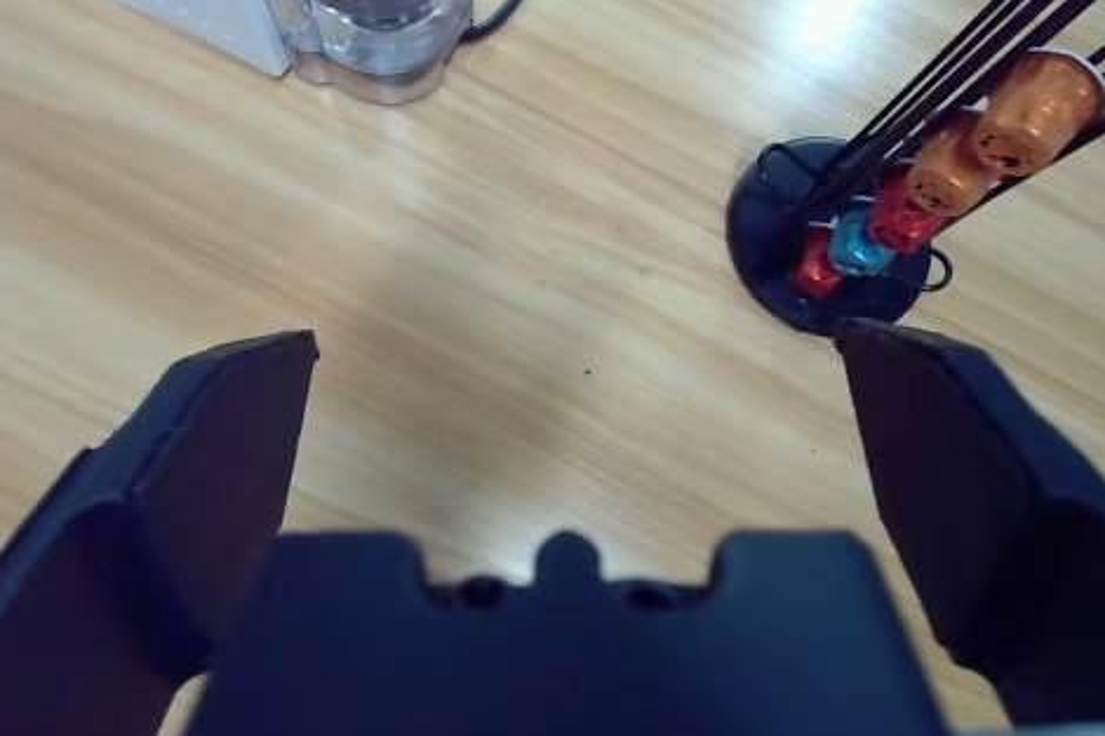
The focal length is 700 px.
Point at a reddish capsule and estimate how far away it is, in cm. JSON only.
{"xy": [903, 224], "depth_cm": 27.1}
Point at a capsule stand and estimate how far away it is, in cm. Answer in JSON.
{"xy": [772, 196], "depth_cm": 36.6}
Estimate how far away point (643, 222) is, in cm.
36.2
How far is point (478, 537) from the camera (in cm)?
31.8
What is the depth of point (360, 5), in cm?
28.6
